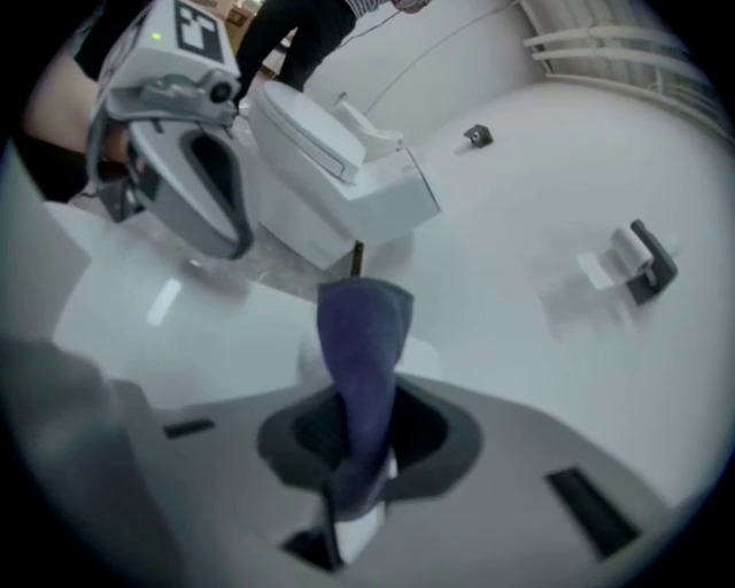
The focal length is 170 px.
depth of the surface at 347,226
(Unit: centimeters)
59.0
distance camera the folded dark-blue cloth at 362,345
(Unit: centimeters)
8.7
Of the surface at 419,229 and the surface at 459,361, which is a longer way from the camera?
surface at 419,229
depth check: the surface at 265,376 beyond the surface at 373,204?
no
